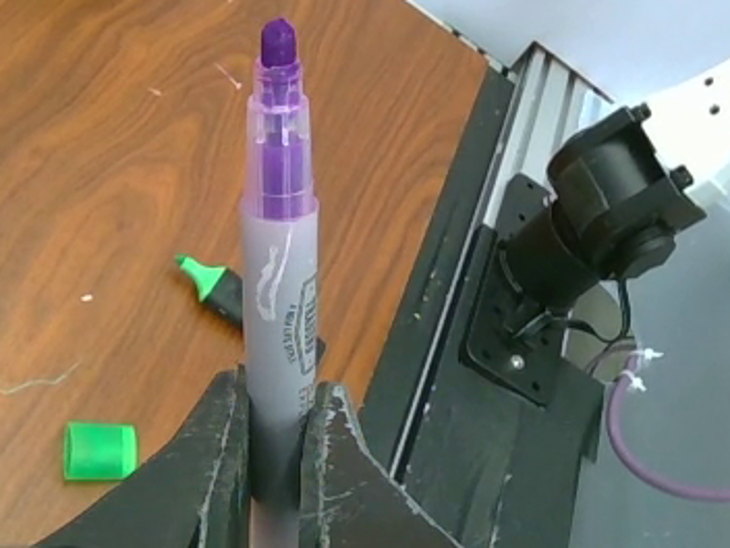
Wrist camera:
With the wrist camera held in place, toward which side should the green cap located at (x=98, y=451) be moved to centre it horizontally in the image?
right
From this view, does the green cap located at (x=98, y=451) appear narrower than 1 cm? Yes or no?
no
